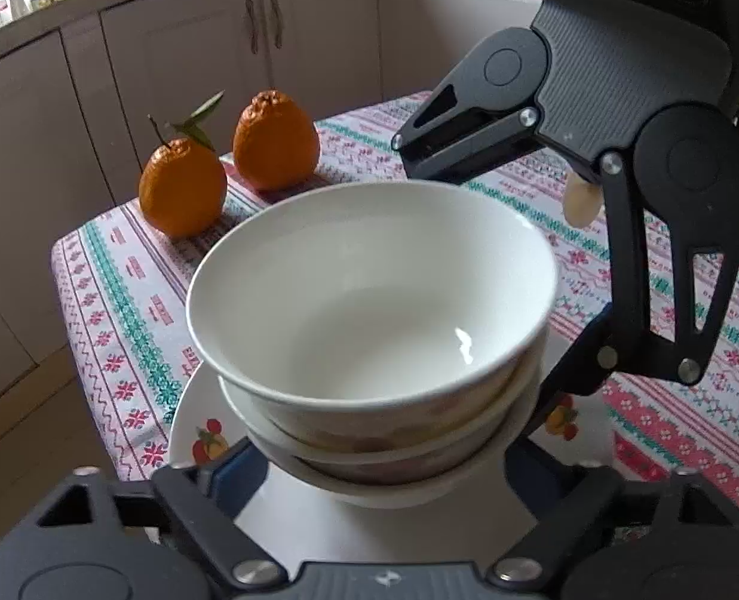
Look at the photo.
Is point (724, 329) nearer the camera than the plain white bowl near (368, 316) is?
No.
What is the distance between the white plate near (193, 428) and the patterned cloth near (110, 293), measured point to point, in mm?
195 mm.
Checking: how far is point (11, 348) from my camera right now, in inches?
31.3 in.
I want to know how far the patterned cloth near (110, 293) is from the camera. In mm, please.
309 mm.
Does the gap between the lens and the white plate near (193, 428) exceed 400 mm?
No.
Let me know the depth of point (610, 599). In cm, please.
4.5 cm.
